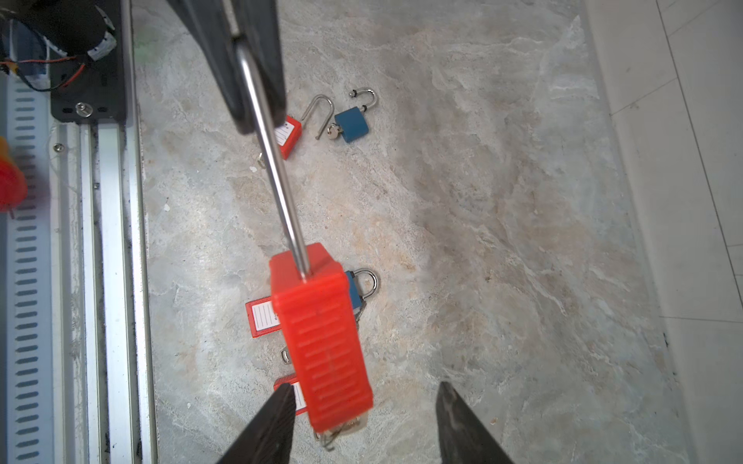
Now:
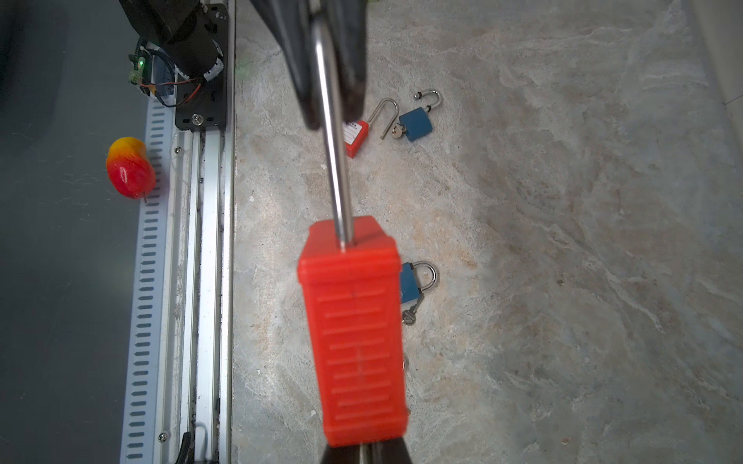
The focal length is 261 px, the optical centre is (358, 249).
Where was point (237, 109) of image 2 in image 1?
[139, 98]
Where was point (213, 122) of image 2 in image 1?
[107, 113]
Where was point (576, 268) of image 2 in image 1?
[501, 264]
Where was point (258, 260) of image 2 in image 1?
[179, 279]
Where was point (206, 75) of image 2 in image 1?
[91, 53]
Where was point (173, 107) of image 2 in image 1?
[47, 91]
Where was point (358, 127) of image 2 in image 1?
[290, 126]
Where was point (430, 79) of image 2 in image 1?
[365, 76]
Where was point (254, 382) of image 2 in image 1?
[184, 417]
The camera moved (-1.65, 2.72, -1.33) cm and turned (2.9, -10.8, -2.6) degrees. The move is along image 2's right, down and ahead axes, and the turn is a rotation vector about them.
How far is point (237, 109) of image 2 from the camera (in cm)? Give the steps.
In image 1: (139, 98)
Lens distortion: small, but non-square pixels can throw off triangulation
Depth: about 39.4 cm
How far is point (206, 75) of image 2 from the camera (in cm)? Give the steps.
In image 1: (91, 53)
Lens distortion: small, but non-square pixels can throw off triangulation
Depth: about 38.1 cm
